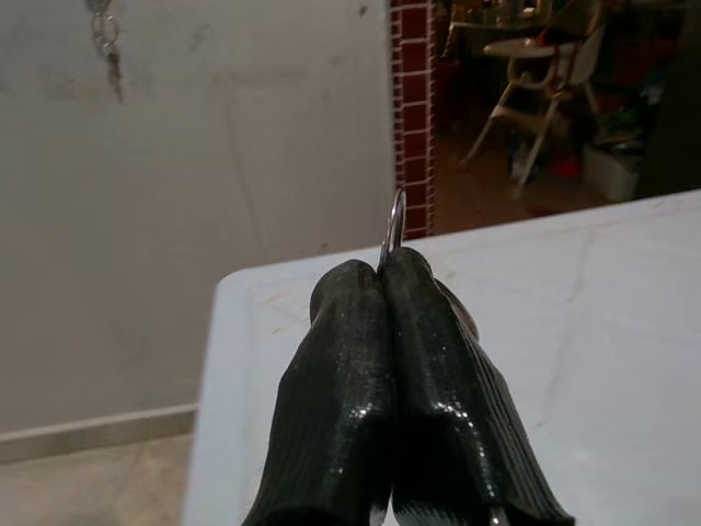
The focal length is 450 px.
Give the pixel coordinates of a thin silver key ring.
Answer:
[395, 229]

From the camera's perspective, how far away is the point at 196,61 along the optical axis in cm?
77.1

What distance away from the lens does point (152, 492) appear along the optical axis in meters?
0.98

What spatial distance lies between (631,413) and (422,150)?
26.57 inches

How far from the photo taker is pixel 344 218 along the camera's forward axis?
913 millimetres

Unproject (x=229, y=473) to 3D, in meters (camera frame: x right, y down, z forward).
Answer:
(-0.059, 0.108, 0.221)

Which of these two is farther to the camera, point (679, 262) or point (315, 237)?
point (315, 237)

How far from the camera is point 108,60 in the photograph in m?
0.74

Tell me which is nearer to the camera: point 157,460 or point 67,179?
point 67,179

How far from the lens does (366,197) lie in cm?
89.8

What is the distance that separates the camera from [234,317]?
33.5 cm

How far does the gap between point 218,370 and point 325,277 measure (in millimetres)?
221

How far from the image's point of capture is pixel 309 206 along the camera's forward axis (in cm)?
89.6

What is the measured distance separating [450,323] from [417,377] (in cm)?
1.1

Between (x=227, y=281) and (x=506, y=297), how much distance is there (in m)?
0.23

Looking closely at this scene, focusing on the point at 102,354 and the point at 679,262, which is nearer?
the point at 679,262

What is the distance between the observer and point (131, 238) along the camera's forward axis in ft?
2.91

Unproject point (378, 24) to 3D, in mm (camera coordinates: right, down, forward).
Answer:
(52, -397, 764)
